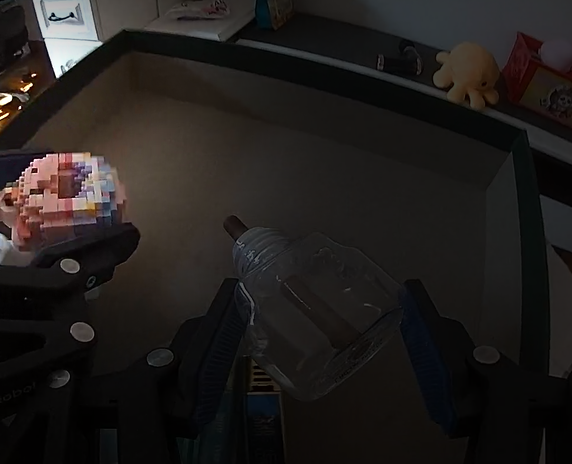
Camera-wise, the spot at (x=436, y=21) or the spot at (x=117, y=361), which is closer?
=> The spot at (x=117, y=361)
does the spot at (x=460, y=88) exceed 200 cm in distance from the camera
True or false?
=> False
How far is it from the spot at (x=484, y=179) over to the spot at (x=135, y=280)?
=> Around 21.1 cm
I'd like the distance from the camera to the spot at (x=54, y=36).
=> Around 81.1 cm
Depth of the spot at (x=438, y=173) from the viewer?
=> Around 21.6 cm
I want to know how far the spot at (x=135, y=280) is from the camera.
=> Around 16.8 cm
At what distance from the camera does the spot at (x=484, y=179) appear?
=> Around 20.5 cm
